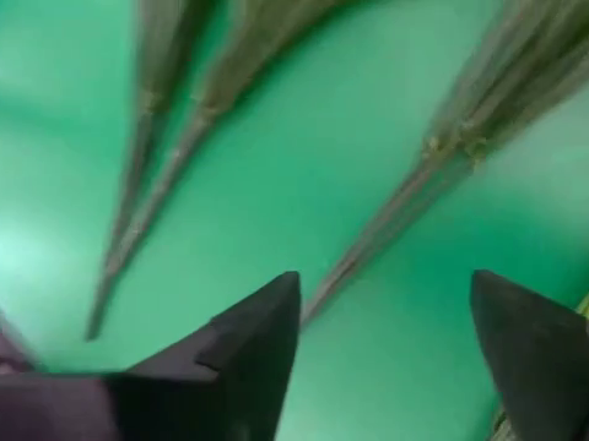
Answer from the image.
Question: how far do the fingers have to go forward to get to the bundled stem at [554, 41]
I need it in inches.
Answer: 2.2 inches

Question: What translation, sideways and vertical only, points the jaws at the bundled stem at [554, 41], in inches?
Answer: Right by 2.4 inches, then up by 2.6 inches

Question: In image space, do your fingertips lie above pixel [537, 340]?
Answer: Yes

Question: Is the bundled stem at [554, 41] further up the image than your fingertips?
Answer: Yes

